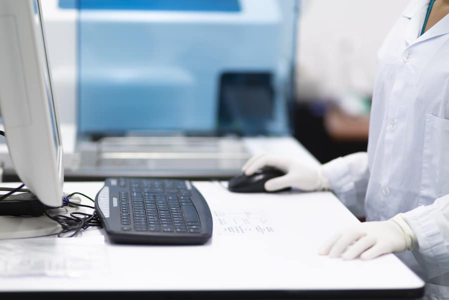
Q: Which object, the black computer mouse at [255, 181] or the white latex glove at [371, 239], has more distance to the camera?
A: the black computer mouse
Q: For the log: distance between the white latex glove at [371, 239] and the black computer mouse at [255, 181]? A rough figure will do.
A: about 0.4 m
